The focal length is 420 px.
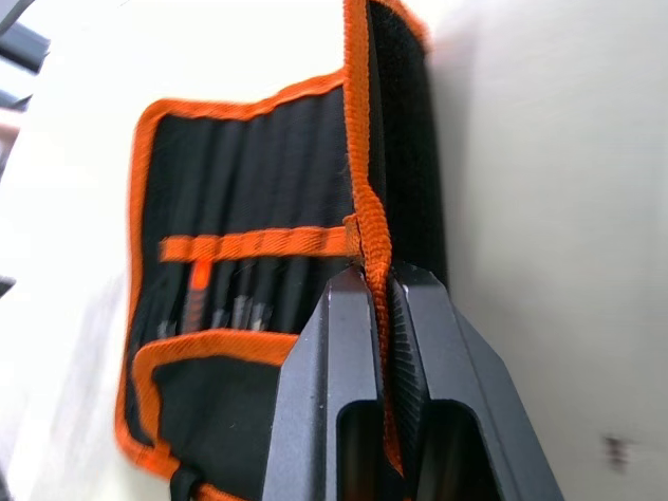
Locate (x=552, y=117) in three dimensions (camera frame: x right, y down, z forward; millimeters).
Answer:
(57, -34, 106)

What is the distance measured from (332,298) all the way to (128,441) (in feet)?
0.557

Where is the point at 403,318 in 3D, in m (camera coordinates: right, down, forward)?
(0.012, 0.012, 0.071)

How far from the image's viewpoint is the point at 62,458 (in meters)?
0.240

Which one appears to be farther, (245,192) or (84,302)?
(84,302)

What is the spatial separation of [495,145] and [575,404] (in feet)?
0.223

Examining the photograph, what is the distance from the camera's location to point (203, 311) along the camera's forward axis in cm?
16.9

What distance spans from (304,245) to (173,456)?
10.9cm

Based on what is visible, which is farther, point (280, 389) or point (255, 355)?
point (255, 355)

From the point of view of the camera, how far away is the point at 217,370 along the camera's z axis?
159 millimetres

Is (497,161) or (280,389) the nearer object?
(280,389)

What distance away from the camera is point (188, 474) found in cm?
16.0

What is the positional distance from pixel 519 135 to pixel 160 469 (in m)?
0.186

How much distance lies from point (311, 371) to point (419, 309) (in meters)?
0.021

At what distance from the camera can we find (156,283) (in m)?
0.196

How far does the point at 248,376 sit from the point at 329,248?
0.181ft

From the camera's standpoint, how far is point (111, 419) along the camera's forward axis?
210mm

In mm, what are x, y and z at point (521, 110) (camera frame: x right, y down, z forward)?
(51, -38, 112)

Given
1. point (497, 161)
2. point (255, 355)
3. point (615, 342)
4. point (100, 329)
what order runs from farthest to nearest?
1. point (100, 329)
2. point (255, 355)
3. point (497, 161)
4. point (615, 342)

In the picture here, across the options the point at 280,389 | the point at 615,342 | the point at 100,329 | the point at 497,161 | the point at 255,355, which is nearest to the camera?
the point at 280,389

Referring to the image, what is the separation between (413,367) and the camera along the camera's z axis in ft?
0.210

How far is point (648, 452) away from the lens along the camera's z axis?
0.082m

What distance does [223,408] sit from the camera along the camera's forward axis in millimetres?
154
